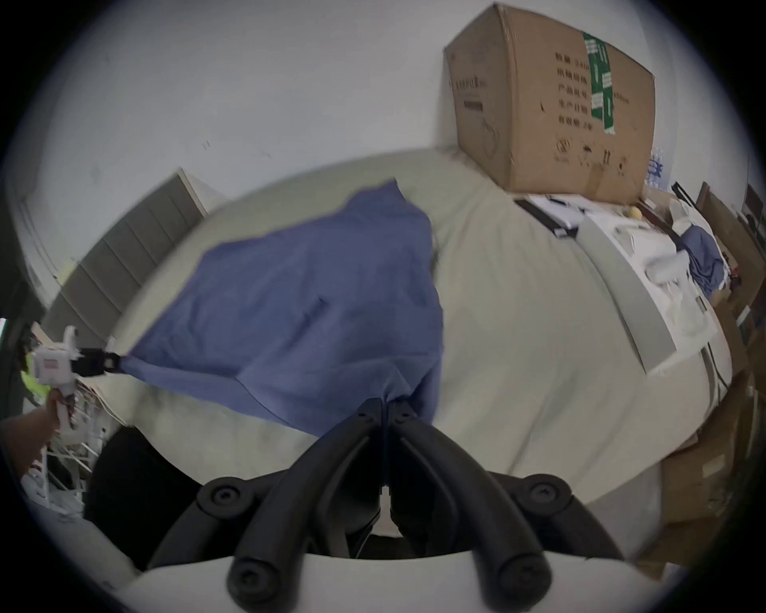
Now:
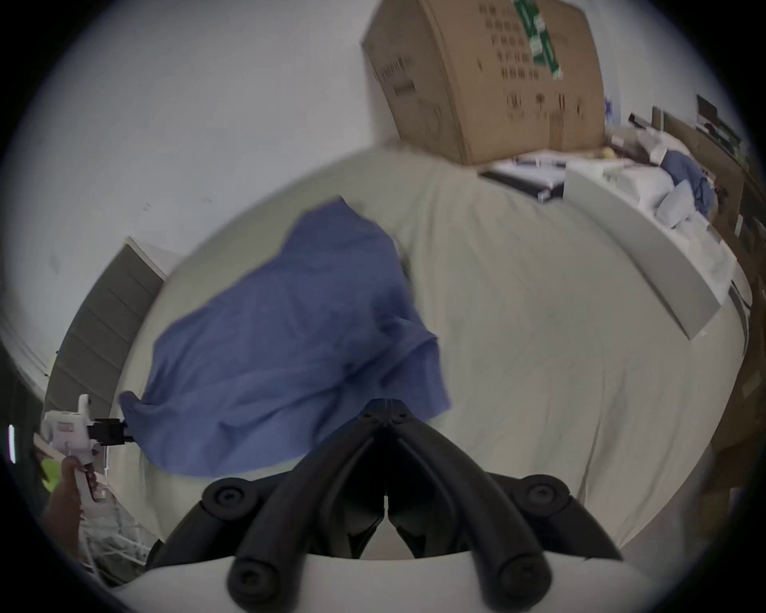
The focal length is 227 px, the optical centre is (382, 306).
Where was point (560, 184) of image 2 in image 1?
[576, 227]
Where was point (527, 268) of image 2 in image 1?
[525, 280]
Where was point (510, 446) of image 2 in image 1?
[481, 387]
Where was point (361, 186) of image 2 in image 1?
[415, 183]
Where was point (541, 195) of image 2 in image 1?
[558, 231]
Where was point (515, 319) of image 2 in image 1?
[506, 309]
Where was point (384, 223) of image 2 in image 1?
[429, 219]
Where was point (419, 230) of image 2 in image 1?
[455, 232]
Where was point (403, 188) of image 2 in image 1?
[449, 195]
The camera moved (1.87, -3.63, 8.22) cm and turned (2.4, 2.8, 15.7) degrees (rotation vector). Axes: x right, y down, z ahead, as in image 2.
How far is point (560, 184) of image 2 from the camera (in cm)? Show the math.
Match in image 1: (576, 227)
Lens distortion: too large to triangulate
Depth by eye ≈ 25.0 cm
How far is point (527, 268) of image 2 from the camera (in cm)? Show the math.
Match in image 1: (525, 280)
Lens distortion: too large to triangulate
Depth by eye ≈ 20.5 cm
